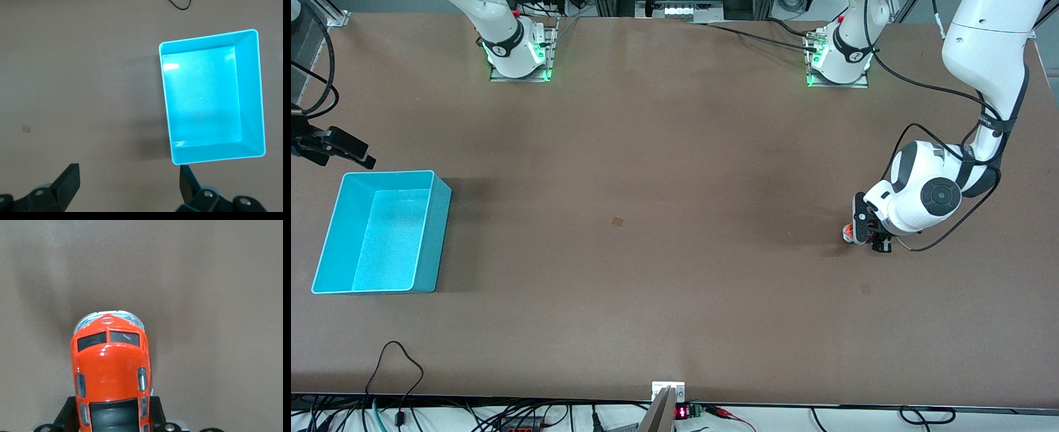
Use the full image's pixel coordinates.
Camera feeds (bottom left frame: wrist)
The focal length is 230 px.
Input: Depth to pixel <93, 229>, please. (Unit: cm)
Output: 15.3 cm
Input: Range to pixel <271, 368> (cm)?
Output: 19.9 cm
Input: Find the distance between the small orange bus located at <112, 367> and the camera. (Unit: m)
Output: 0.126 m
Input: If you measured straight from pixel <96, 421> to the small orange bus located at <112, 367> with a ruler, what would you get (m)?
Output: 0.032 m
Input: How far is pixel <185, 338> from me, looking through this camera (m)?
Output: 0.181 m
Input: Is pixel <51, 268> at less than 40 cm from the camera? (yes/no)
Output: yes
